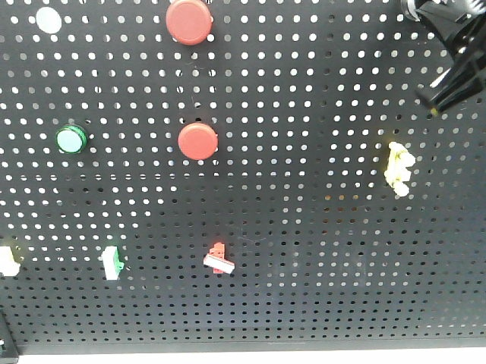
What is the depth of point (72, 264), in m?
0.46
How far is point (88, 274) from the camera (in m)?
0.47
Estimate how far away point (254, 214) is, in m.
0.43
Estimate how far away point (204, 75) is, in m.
0.36
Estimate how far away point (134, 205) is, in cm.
42.1
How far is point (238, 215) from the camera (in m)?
0.43
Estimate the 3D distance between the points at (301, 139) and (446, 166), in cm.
16.7
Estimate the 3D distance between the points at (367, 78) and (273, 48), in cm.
9.8
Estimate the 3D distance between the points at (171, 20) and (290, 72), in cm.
12.0
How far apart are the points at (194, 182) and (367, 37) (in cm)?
22.6
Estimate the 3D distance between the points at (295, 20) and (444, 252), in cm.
33.2
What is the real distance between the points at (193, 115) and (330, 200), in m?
0.18
